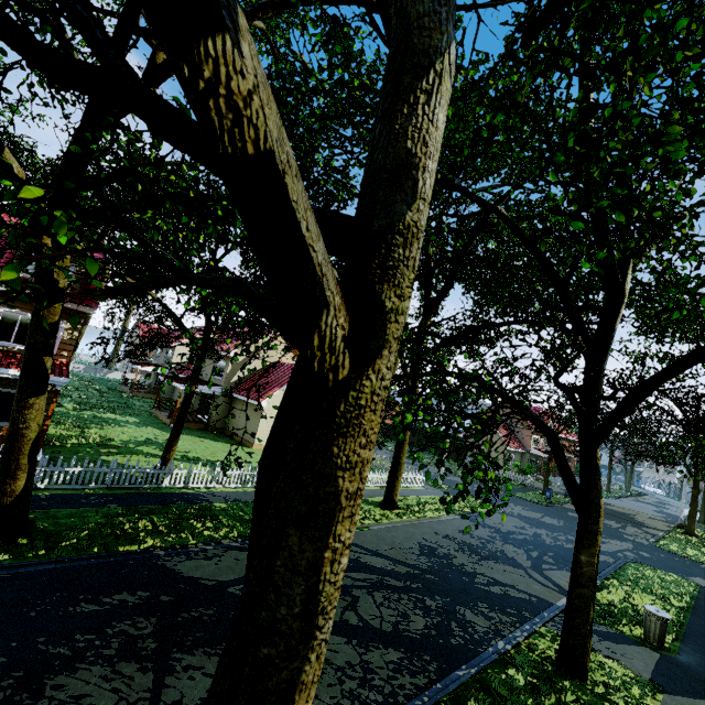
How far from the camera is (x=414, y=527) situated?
17.0m

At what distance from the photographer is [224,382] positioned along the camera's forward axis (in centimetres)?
2823

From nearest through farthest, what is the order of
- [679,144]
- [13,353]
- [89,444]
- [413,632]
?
1. [679,144]
2. [413,632]
3. [13,353]
4. [89,444]

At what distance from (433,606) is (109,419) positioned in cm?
2338

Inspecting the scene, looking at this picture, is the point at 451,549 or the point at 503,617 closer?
the point at 503,617

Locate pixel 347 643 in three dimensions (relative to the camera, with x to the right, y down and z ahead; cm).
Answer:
(-11, 656, 793)

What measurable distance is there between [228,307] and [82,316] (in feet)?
37.7

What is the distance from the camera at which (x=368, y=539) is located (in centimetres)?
1416

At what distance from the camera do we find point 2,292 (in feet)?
10.3

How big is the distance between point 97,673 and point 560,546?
831 inches

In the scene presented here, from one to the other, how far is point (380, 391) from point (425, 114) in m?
1.73

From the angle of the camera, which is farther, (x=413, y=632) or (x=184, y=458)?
(x=184, y=458)

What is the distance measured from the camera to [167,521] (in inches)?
454

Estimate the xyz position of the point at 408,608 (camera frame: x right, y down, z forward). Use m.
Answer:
(1.56, 7.18, 9.88)

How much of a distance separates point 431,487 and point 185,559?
66.6ft

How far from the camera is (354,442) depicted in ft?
6.49

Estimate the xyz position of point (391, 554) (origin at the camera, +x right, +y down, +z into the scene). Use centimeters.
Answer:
(146, 757, 1320)

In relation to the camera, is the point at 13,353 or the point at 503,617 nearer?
the point at 503,617

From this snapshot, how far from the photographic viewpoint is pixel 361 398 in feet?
6.63

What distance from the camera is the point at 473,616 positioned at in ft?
33.7

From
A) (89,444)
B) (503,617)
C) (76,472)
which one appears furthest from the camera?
(89,444)

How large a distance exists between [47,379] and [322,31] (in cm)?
1143

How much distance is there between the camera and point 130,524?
10.7m
